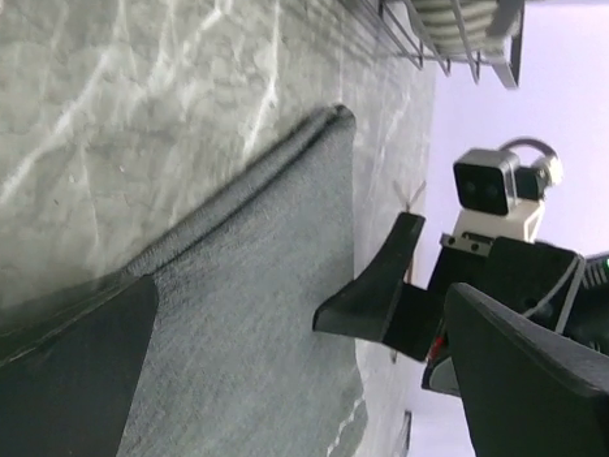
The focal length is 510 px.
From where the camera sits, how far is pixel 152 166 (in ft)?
0.543

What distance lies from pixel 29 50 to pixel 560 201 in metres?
0.834

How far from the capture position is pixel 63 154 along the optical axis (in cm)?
13.1

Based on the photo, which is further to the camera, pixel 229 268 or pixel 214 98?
pixel 229 268

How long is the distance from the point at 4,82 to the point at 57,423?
7.4 centimetres

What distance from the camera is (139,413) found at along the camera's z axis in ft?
0.556

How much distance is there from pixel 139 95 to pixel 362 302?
23.5cm

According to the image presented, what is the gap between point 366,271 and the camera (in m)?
0.361

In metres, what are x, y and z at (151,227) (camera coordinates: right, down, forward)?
(-0.050, 0.000, 0.168)

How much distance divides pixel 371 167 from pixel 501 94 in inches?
19.27

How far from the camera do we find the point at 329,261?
0.338m

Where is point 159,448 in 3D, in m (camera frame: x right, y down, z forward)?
(-0.051, 0.078, 0.181)

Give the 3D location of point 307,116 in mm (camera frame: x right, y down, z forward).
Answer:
(2, -64, 291)

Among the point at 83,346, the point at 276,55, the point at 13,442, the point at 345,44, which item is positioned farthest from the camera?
the point at 345,44

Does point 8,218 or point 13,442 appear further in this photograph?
point 8,218

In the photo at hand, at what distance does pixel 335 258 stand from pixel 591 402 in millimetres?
278

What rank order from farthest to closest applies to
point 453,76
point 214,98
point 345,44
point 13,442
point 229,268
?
1. point 453,76
2. point 345,44
3. point 229,268
4. point 214,98
5. point 13,442

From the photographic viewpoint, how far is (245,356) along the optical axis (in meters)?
0.241

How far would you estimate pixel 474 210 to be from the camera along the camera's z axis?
373 mm

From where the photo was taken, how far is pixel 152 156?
0.165m

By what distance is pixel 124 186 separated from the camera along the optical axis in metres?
0.154

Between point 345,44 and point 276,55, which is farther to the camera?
point 345,44

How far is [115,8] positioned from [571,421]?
0.481 ft
